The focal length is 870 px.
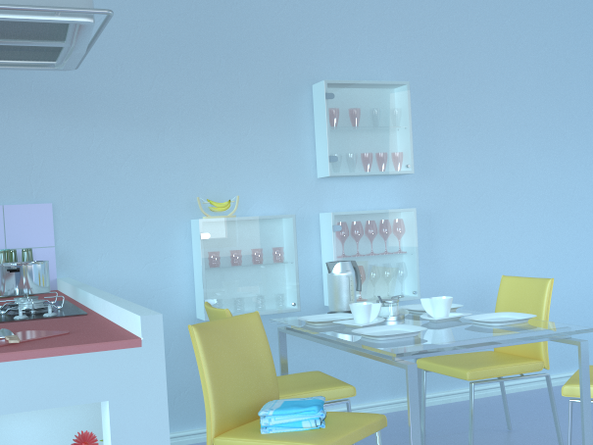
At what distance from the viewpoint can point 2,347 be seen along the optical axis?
6.43ft

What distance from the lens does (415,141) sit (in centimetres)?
442

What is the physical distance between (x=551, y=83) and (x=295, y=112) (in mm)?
1518

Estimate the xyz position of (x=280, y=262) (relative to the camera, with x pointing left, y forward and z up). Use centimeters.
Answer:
(7, 400, -18)

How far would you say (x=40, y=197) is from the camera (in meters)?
3.80

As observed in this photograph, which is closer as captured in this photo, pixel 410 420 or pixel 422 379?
pixel 410 420

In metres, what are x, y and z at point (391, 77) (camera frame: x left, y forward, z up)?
(-0.48, 4.38, 0.73)

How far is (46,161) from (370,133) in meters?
1.47

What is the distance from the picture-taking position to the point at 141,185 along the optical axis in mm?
3945

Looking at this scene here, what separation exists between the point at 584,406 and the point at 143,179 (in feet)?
7.09

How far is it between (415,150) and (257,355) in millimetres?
1941

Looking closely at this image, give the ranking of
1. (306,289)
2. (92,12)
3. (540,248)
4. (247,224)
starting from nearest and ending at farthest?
1. (92,12)
2. (247,224)
3. (306,289)
4. (540,248)

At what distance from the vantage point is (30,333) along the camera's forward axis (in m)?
2.15

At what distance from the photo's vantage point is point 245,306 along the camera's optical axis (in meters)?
3.93

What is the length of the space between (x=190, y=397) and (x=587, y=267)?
2329mm

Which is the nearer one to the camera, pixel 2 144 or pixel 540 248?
pixel 2 144

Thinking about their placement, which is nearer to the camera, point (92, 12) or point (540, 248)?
point (92, 12)

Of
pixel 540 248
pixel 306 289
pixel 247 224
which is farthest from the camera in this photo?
pixel 540 248

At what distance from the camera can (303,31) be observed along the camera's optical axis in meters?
4.22

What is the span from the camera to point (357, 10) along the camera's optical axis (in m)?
4.32

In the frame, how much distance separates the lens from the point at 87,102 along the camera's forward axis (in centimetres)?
387

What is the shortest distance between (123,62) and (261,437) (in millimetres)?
2062

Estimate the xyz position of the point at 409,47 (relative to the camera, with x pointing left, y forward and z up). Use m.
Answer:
(-0.58, 4.42, 0.89)
